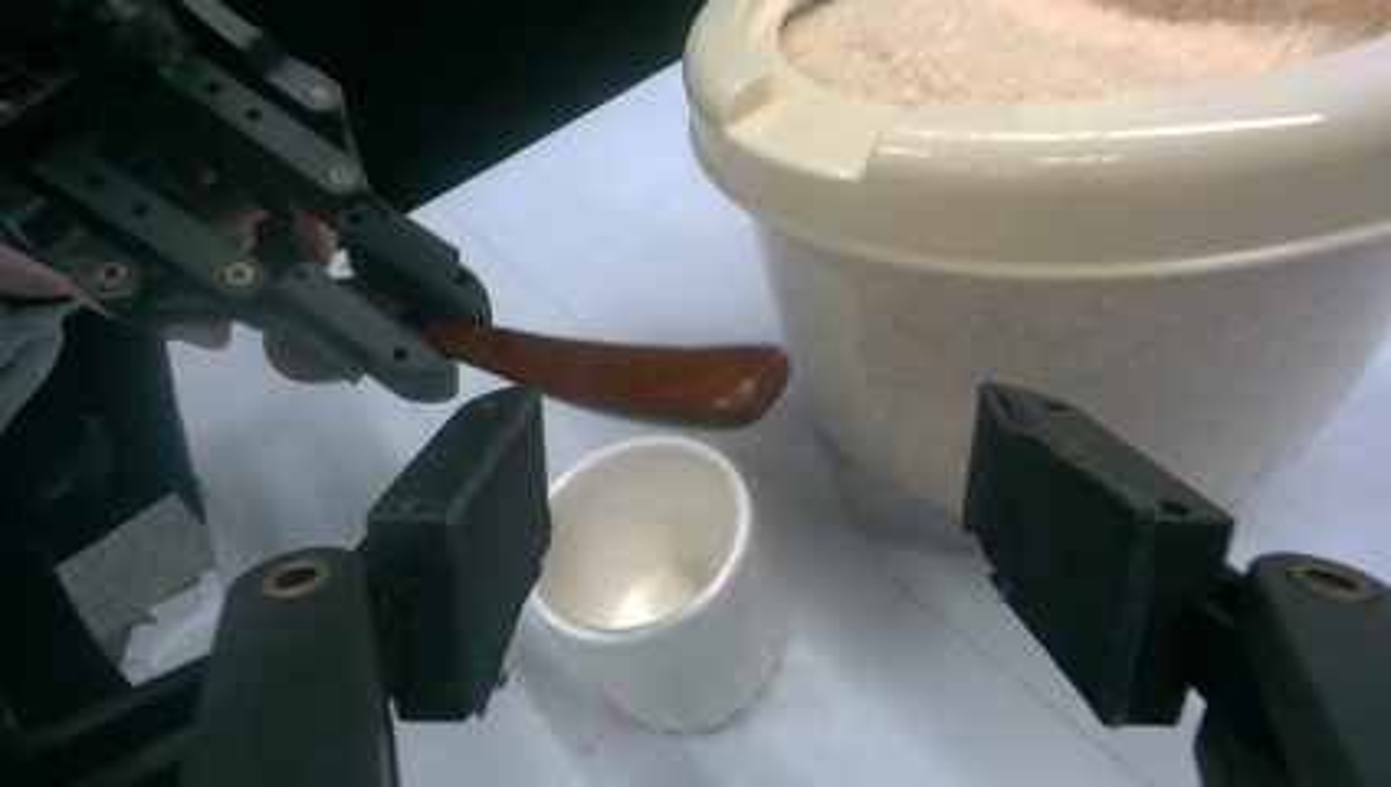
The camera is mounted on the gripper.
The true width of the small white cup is 0.056 meters.
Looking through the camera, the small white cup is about 0.228 meters away.
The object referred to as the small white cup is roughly 0.084 meters long.
